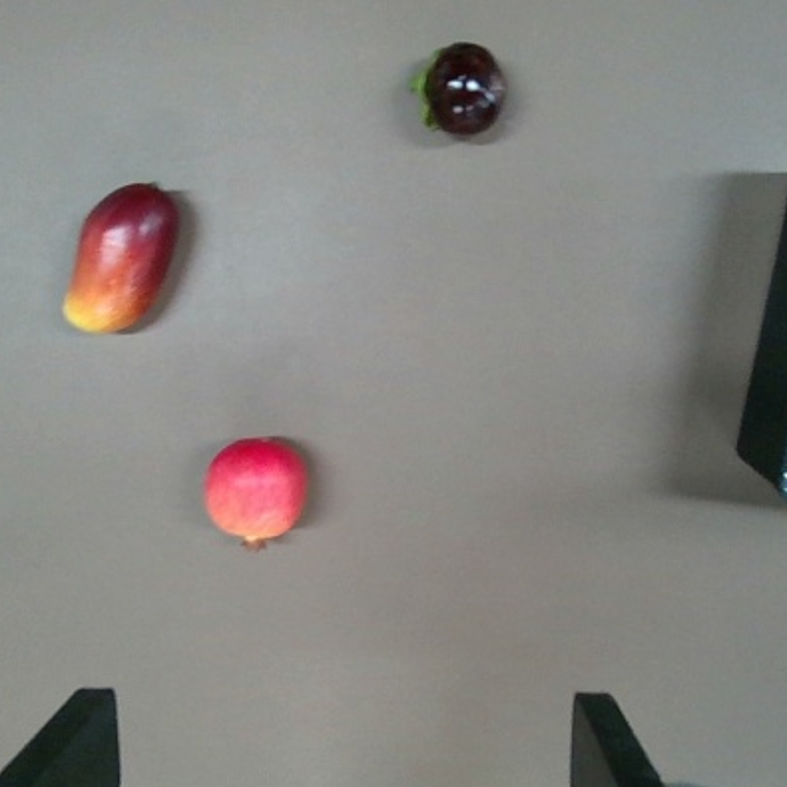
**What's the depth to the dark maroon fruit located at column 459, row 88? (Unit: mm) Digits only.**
528

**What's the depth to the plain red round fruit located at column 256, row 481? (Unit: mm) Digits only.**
569

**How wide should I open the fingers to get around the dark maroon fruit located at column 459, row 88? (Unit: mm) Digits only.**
57

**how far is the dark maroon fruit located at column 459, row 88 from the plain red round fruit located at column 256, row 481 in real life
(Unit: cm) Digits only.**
31.1

